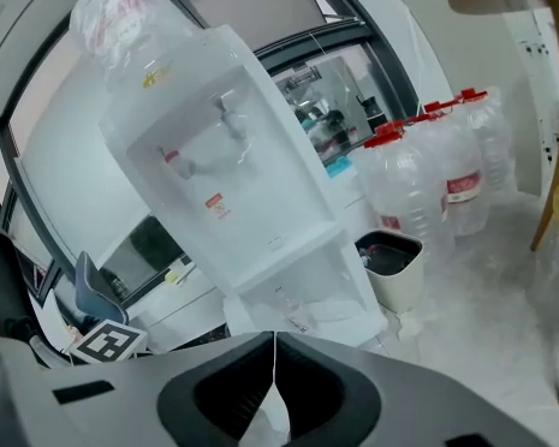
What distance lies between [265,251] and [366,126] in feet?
4.138

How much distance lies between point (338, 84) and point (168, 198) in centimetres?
131.1

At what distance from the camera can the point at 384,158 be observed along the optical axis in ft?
1.602

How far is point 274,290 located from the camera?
44.0cm

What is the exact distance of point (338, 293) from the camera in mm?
501

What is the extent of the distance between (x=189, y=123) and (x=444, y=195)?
2.339ft

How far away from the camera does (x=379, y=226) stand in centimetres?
64.2

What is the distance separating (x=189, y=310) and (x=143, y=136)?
2.521 feet

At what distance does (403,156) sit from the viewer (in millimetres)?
457

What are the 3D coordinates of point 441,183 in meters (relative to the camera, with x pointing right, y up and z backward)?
(0.510, 0.143, -0.460)

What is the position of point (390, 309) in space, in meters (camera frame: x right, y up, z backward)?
(0.368, -0.275, -0.499)

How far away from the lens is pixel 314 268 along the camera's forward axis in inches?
17.90

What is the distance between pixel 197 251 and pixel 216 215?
0.077 m

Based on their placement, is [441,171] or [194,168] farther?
[441,171]

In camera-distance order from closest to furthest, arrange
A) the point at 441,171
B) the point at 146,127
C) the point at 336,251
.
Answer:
the point at 146,127
the point at 336,251
the point at 441,171

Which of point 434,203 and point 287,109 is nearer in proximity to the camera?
point 287,109

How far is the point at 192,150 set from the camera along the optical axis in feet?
0.983

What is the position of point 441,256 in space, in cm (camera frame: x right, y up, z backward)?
(59.1, -10.3, -51.9)

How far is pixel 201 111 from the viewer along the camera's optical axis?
0.893 feet

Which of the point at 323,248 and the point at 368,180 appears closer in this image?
the point at 323,248

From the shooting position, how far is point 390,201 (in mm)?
520

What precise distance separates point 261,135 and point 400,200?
0.446m

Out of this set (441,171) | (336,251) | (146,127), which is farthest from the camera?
(441,171)
